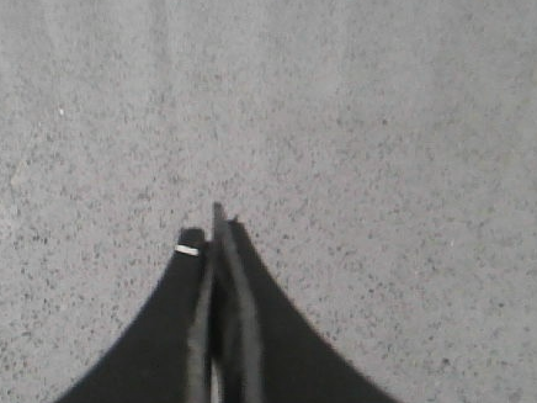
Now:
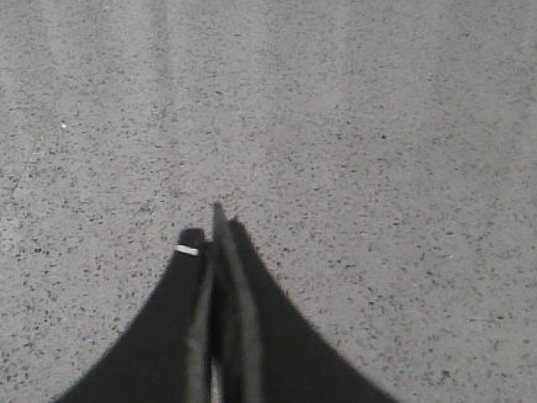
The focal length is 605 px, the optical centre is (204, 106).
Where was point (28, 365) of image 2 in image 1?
[27, 354]
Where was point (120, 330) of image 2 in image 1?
[119, 320]
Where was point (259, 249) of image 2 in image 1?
[258, 239]
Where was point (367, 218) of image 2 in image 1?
[367, 205]
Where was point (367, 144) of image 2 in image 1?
[368, 130]
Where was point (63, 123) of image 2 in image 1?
[61, 109]
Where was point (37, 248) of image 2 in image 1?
[35, 236]
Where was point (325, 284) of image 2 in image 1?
[325, 271]
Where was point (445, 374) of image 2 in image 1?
[445, 362]
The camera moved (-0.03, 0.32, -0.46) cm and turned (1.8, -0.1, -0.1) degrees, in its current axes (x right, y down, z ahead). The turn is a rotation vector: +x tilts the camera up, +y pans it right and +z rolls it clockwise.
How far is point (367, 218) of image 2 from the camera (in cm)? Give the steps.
Match in image 1: (367, 205)
Lens distortion: small
Corrected for the turn = (367, 205) rotated by (-1.8, 0.1, 0.1) degrees = (369, 225)
Shift in y = 225 - 218 = 7 px, too small to triangulate
Estimated depth ≈ 34.6 cm
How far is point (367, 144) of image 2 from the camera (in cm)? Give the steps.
Match in image 1: (368, 130)
Lens distortion: small
Corrected for the turn = (368, 130) rotated by (-1.8, 0.1, 0.1) degrees = (369, 149)
Shift in y = 149 - 144 = 5 px, too small to triangulate
Estimated depth ≈ 40.1 cm
